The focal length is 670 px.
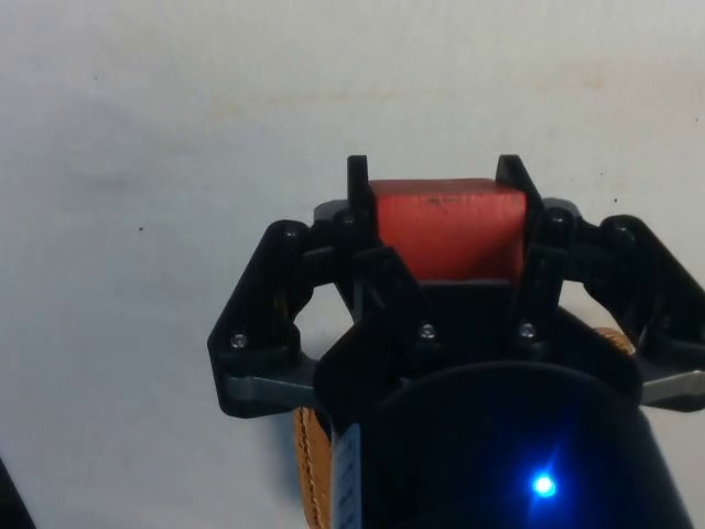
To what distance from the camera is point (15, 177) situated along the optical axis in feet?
1.584

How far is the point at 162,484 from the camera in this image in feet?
2.087

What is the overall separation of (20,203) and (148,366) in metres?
0.167

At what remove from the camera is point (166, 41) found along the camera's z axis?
0.456 m

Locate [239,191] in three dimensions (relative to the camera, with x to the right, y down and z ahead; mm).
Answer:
(-88, -66, 513)

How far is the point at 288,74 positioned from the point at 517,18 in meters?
0.169

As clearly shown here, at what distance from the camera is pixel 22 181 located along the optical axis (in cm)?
48.5

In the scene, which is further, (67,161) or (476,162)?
(476,162)

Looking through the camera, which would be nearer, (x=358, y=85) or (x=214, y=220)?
(x=358, y=85)

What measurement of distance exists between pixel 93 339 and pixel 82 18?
0.821ft

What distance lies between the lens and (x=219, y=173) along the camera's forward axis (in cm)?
50.4

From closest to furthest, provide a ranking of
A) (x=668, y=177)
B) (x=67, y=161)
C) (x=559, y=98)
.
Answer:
1. (x=67, y=161)
2. (x=559, y=98)
3. (x=668, y=177)

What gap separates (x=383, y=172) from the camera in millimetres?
523

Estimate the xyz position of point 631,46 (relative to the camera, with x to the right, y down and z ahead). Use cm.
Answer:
(20.8, -17.3, 50.8)

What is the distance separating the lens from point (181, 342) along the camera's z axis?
56.7 cm

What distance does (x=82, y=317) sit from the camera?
0.542 meters

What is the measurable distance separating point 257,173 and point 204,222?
57mm

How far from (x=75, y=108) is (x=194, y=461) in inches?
13.15

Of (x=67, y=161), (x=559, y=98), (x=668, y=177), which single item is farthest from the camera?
(x=668, y=177)

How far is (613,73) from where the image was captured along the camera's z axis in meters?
0.515

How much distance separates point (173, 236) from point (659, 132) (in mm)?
396

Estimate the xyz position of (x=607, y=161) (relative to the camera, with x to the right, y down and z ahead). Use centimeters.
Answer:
(20.6, -9.4, 54.9)

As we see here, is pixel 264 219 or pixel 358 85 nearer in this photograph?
pixel 358 85
